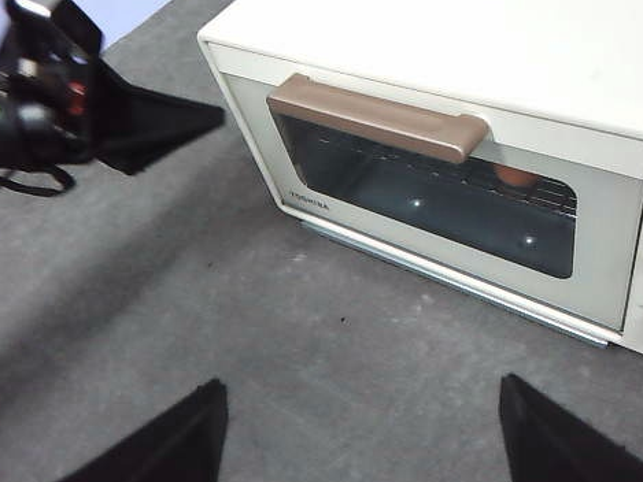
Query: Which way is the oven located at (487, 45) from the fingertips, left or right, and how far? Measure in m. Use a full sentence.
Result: The lateral move that lines the hand up with the oven located at (487, 45) is 0.066 m to the right.
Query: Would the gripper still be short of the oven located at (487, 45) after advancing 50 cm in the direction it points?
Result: No
